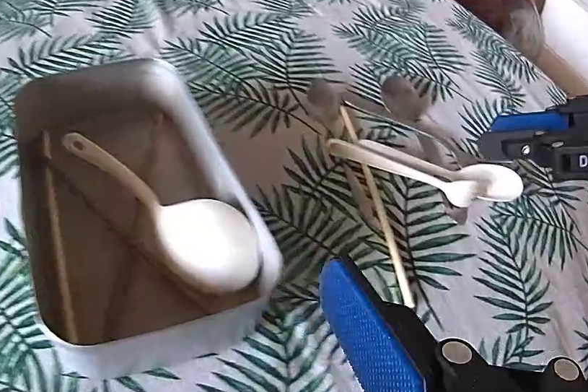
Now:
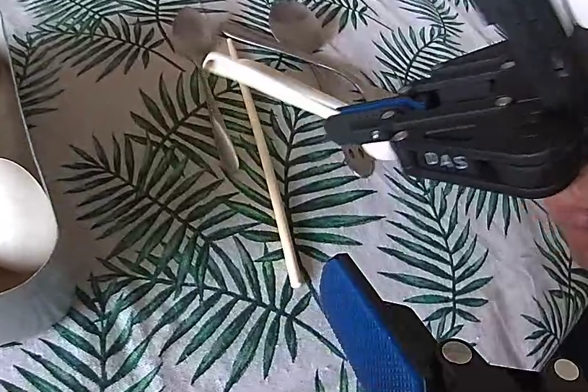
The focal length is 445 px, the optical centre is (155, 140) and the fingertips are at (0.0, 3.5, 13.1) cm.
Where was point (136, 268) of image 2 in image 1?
[305, 291]
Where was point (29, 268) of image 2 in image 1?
[230, 291]
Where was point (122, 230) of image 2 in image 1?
[291, 262]
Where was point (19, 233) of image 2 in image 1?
[234, 264]
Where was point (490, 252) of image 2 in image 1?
[550, 282]
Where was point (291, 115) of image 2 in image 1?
[404, 175]
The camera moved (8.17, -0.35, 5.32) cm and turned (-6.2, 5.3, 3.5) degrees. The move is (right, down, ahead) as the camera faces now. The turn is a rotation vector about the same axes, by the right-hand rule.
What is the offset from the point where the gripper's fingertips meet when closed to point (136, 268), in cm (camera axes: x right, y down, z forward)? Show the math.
Match in image 1: (305, 291)
Lens distortion: too large to triangulate
Estimated depth ≈ 21.2 cm
Right of the camera ≈ -0.9 cm
Down from the camera ≈ 6.3 cm
From the fingertips = (right, down, depth) - fingertips = (-0.9, 6.3, 21.2) - (0.0, 3.5, 13.1) = (-0.9, 2.8, 8.1) cm
If I closed now, would that point be between the fingertips? no
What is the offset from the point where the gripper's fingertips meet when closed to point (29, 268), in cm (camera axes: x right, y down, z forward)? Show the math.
Match in image 1: (230, 291)
Lens distortion: too large to triangulate
Estimated depth ≈ 19.3 cm
Right of the camera ≈ -5.8 cm
Down from the camera ≈ 5.9 cm
From the fingertips = (right, down, depth) - fingertips = (-5.8, 5.9, 19.3) - (0.0, 3.5, 13.1) = (-5.8, 2.4, 6.2) cm
If I closed now, would that point be between the fingertips? no
